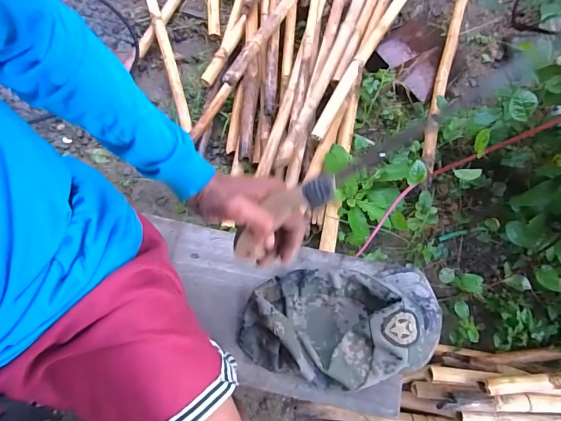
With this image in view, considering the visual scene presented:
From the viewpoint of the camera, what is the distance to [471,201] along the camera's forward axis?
100.9cm

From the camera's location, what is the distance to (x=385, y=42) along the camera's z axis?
3.637 ft

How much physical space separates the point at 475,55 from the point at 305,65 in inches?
22.20

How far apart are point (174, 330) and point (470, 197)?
33.46 inches

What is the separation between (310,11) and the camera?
110.3 centimetres

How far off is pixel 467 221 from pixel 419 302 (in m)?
0.554

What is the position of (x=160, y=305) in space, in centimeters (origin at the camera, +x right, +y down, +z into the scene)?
(-13.7, 10.9, 44.7)

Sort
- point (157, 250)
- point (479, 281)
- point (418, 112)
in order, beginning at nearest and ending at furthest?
point (157, 250) → point (479, 281) → point (418, 112)

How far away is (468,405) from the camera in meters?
0.706

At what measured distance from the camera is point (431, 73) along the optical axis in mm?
1096

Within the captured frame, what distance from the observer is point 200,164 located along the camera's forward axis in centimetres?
38.8

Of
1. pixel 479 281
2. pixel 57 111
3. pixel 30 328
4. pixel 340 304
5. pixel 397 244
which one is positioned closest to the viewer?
pixel 57 111

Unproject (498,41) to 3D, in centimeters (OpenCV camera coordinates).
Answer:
(67.1, -52.3, 120.8)

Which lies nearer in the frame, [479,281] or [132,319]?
[132,319]

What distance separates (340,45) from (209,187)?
0.849 metres

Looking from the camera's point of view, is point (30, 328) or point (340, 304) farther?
point (340, 304)

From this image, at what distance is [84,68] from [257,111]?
753mm

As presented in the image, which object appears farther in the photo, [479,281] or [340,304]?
[479,281]

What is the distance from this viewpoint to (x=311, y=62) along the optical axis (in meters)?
1.056

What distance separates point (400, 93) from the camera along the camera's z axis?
109.7cm

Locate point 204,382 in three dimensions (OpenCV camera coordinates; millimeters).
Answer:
(-83, 190, 431)

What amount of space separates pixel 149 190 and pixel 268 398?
59.3cm

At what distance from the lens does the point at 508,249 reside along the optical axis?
1007mm
